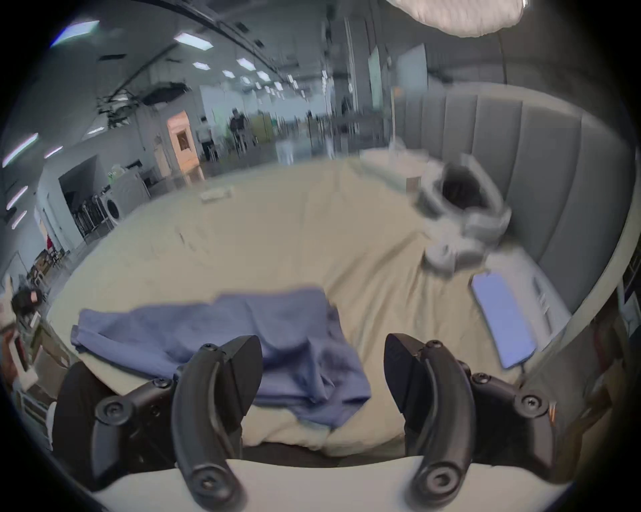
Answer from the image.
whether the surface at (427, 307) is farther from the viewer than the surface at (270, 351)
yes
whether the surface at (340, 309) is farther from the viewer than the surface at (390, 408)
yes
whether the surface at (480, 224) is farther from the viewer than the surface at (381, 116)
no
Please give distance of the surface at (390, 408) from the surface at (270, 351). Roughly is fine. Say it as you would aloud.
six inches
